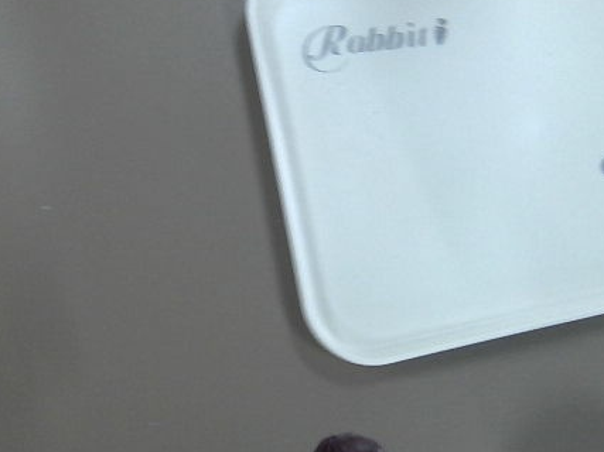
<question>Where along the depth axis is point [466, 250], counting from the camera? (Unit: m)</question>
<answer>That's 0.341 m.</answer>
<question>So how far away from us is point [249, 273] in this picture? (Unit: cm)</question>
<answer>Its depth is about 31.7 cm.</answer>
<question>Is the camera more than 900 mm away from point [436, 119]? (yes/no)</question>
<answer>No</answer>
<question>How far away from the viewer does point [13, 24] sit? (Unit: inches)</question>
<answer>It's about 13.1 in away.</answer>
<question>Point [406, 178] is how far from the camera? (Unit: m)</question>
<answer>Its depth is about 0.347 m.</answer>
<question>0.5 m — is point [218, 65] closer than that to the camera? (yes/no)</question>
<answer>Yes</answer>
